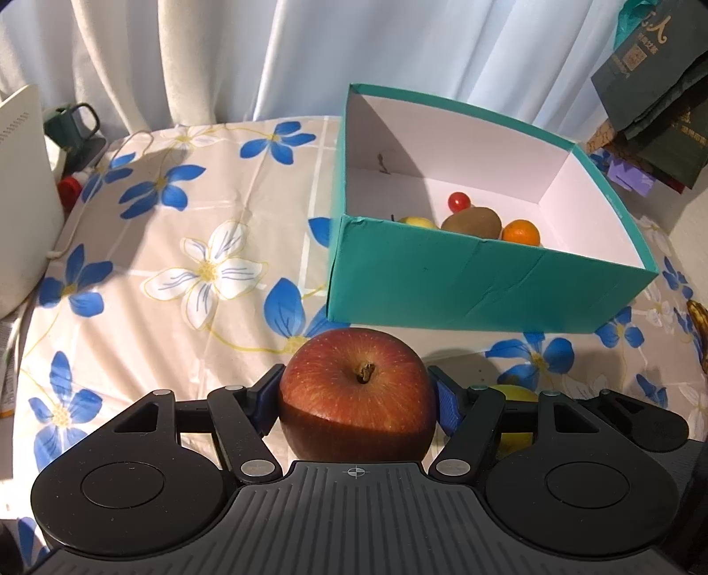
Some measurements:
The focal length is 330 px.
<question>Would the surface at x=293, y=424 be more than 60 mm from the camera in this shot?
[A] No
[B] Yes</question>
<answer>[B]</answer>
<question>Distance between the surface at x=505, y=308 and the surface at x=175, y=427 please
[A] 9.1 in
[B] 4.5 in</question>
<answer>[A]</answer>
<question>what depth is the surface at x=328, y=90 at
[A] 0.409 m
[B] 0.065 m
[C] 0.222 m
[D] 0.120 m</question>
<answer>[A]</answer>
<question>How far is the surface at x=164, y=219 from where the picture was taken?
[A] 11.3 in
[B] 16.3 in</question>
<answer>[A]</answer>
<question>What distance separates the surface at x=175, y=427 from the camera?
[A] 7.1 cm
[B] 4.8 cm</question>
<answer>[A]</answer>
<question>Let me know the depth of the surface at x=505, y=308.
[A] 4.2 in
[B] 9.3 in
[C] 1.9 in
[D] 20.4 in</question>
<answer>[B]</answer>
